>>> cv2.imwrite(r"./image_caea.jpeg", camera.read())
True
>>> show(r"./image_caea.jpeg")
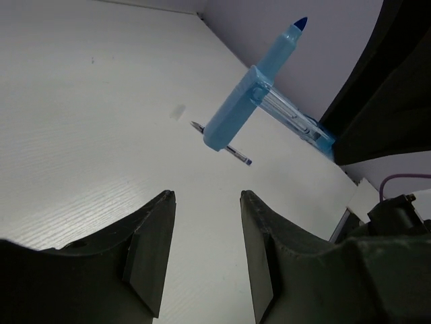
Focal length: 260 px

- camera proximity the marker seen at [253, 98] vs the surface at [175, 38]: The marker seen at [253, 98]
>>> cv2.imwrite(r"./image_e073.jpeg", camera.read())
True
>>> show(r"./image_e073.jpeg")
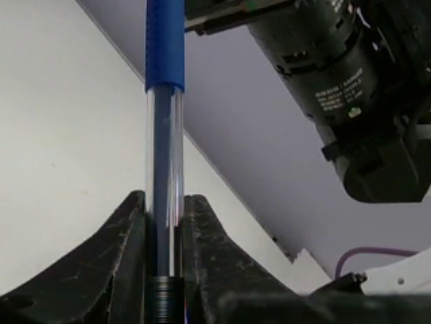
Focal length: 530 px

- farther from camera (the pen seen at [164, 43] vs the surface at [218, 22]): The surface at [218, 22]
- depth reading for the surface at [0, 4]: 26 inches
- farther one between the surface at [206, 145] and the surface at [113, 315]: The surface at [206, 145]
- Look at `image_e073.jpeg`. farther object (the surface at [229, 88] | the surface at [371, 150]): The surface at [229, 88]
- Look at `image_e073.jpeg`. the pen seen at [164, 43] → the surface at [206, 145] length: 29 inches
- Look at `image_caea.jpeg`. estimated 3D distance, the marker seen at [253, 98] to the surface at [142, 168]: 11 inches
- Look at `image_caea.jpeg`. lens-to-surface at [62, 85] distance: 15 inches
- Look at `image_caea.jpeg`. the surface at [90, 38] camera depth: 19 inches
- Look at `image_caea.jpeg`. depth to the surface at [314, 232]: 19 inches
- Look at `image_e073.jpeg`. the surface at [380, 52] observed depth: 12 inches
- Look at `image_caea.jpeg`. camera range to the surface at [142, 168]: 15 inches
